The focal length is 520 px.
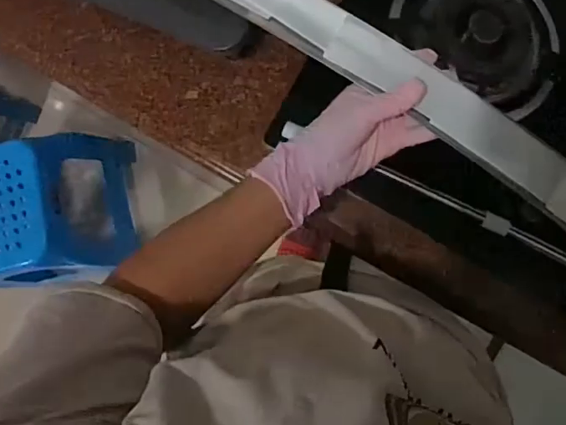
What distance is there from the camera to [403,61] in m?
0.483

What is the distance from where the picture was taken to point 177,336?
41.5 cm

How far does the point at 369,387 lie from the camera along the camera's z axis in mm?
264

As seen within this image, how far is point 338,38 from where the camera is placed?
488 millimetres

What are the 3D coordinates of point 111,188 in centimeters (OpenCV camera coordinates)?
(-44.5, -6.0, 128.4)

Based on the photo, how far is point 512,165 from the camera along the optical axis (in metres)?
0.462

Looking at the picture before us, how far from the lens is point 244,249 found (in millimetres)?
436

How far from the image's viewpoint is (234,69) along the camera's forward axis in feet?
2.067

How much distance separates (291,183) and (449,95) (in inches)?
7.07

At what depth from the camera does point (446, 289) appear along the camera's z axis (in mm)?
637

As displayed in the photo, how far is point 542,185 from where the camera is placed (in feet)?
1.501

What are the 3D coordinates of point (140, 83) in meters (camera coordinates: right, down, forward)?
(-0.189, -0.171, 0.650)

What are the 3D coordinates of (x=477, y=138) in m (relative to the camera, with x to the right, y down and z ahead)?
(0.188, -0.068, 0.468)
